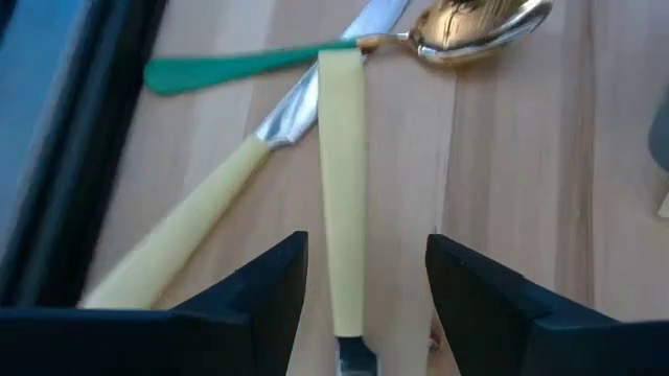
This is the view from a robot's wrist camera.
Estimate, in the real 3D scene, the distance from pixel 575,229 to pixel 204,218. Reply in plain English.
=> Just about 5.6 in.
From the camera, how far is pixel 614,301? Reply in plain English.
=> Roughly 4.8 in.
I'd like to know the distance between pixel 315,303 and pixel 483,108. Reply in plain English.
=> Straight line: 4.1 in.
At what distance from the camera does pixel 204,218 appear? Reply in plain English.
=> Its depth is about 5.1 in.
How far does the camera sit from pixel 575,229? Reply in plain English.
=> Roughly 5.0 in.
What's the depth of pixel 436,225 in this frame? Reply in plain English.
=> The camera is 5.2 in from pixel 436,225.
